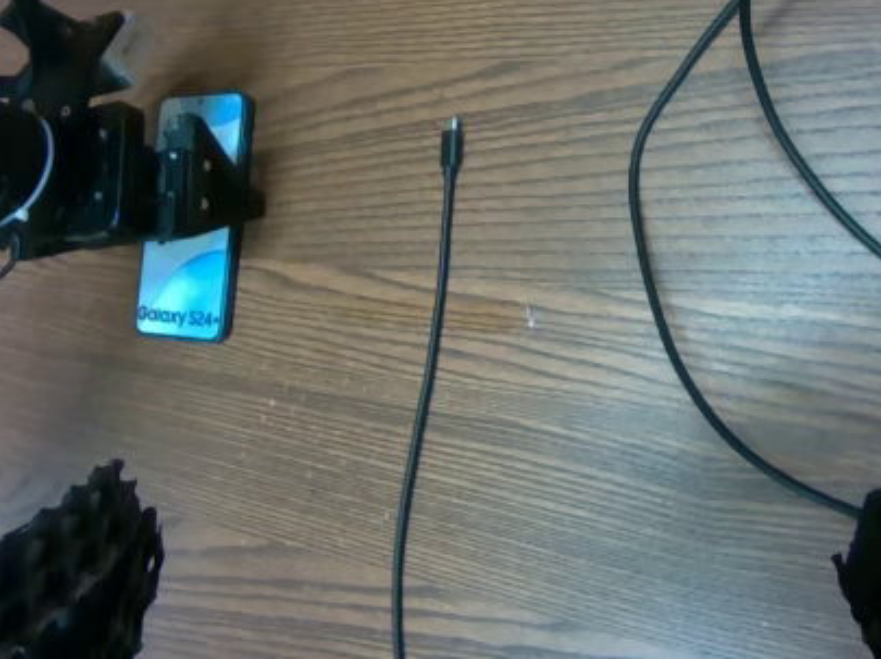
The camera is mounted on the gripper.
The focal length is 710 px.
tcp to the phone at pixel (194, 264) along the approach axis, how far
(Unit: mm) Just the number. 326
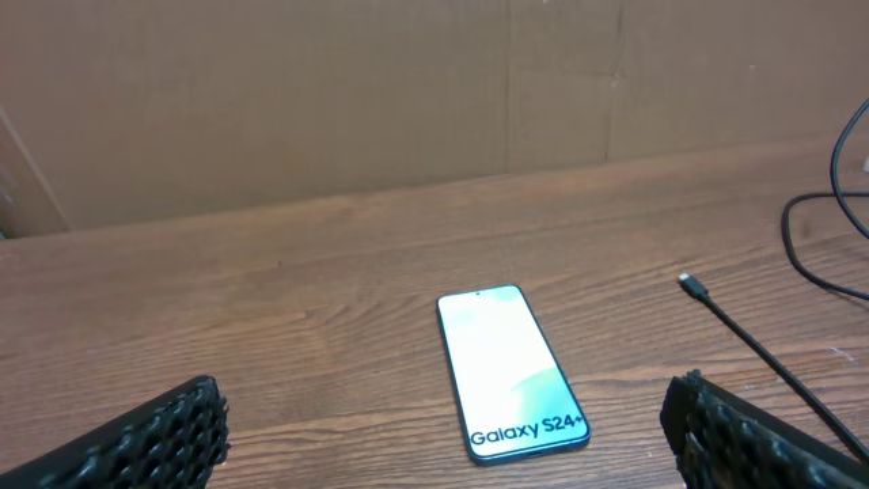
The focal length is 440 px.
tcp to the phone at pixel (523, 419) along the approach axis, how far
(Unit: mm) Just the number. 128
